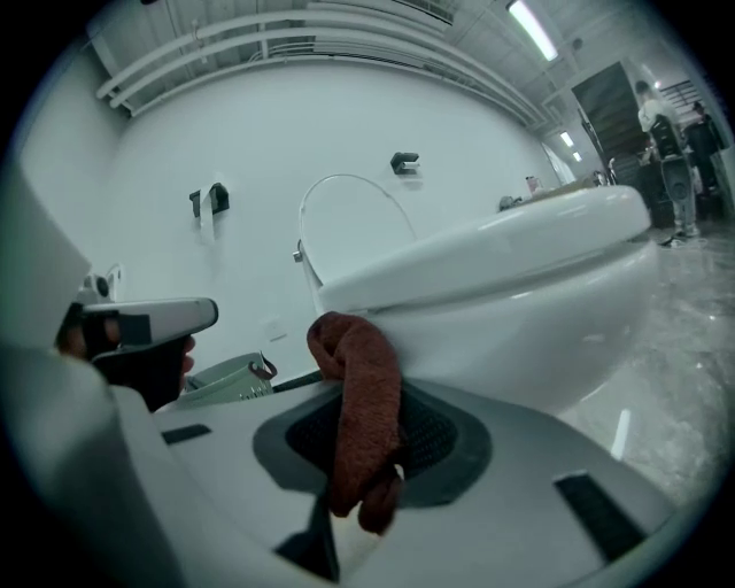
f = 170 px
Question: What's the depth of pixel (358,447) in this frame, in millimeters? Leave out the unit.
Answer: 67

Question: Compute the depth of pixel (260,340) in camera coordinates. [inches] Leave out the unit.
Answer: 28

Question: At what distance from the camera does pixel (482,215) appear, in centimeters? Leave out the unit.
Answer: 120

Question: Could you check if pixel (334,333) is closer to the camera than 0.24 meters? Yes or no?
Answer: Yes.

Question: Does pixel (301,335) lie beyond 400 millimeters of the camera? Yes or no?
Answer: Yes.

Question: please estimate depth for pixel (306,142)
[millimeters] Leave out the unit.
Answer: 793

